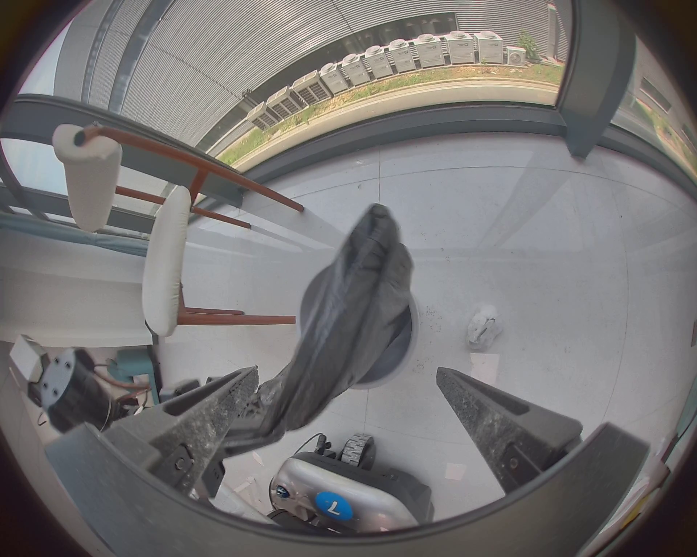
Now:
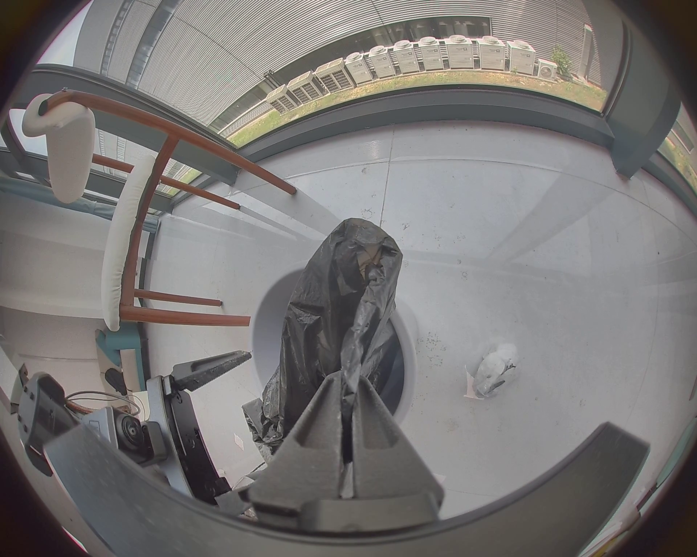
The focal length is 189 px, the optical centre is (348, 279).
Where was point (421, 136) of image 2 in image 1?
[402, 154]
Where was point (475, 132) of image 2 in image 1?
[444, 145]
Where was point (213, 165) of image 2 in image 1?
[219, 190]
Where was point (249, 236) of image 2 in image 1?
[264, 251]
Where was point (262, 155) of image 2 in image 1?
[265, 179]
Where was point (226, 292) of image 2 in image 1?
[247, 303]
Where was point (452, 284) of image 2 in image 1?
[438, 267]
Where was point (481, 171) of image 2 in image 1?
[451, 177]
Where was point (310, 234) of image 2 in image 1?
[318, 246]
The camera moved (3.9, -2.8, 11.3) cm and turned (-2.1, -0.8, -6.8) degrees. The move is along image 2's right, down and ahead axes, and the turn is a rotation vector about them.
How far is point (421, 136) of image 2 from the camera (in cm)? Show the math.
Same point in image 1: (402, 154)
Lens distortion: too large to triangulate
Depth ≈ 39.7 cm
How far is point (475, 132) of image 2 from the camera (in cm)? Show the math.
Same point in image 1: (444, 145)
Lens distortion: too large to triangulate
Depth ≈ 33.3 cm
